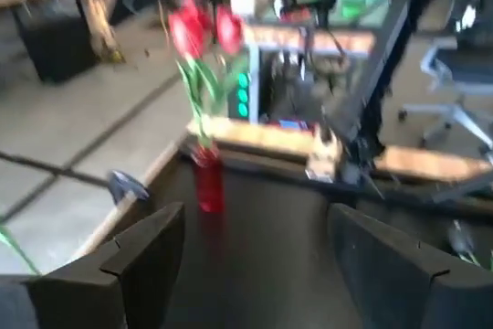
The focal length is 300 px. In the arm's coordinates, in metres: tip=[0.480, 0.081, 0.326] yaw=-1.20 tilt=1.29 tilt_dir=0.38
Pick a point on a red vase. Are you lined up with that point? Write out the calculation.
Red vase: at (205, 183)
Where the gripper would land if it went straight down: below the image
Error right in the image ≈ -0.069 m
Error up in the image ≈ 0.317 m
Image right, in the arm's axes = (cos(yaw), sin(yaw)) = (cos(-1.20), sin(-1.20)) = (0.362, -0.932)
Image up, in the arm's axes = (-sin(yaw), cos(yaw)) = (0.932, 0.362)
Move = error right · image right + error up · image up = -0.069 · (0.362, -0.932) + 0.317 · (0.932, 0.362) = (0.270, 0.179) m
Target = tip + move = (0.480, 0.081) + (0.270, 0.179) = (0.750, 0.260) m
Length of the move = √(0.270² + 0.179²) = 0.324 m
Lined up (within 0.02 m)? 0.324 ≥ 0.02, so no
